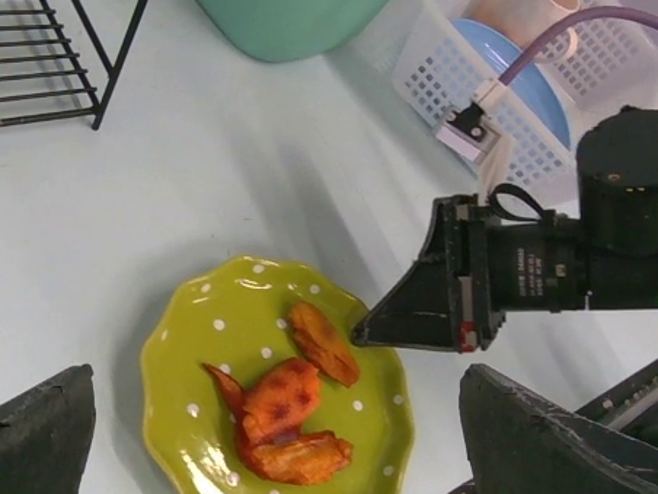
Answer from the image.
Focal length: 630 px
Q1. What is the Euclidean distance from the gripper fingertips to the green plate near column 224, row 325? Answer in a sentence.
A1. The green plate near column 224, row 325 is located 27.0 centimetres from the end effector's fingertips.

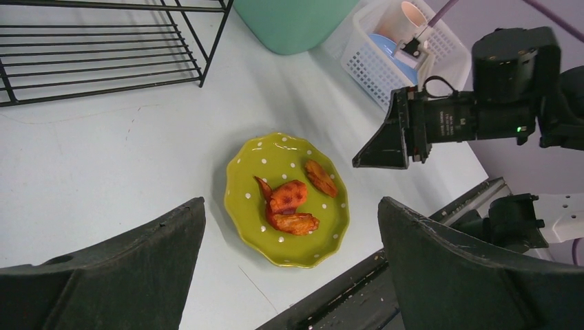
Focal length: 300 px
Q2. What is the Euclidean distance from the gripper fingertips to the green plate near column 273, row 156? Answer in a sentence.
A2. The green plate near column 273, row 156 is located 29.6 centimetres from the end effector's fingertips.

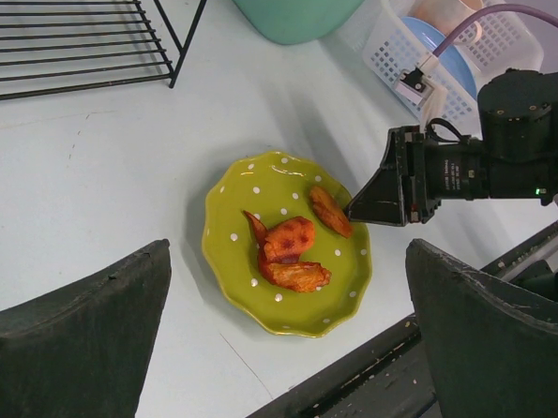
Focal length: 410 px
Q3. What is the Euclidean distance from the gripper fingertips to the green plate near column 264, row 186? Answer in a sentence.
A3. The green plate near column 264, row 186 is located 29.1 centimetres from the end effector's fingertips.

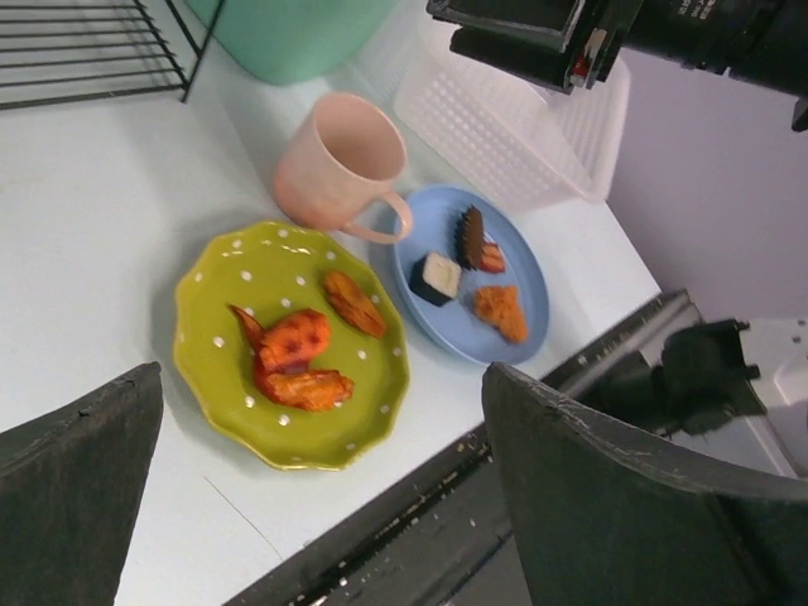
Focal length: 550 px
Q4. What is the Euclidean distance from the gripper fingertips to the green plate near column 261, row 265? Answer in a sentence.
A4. The green plate near column 261, row 265 is located 29.0 centimetres from the end effector's fingertips.

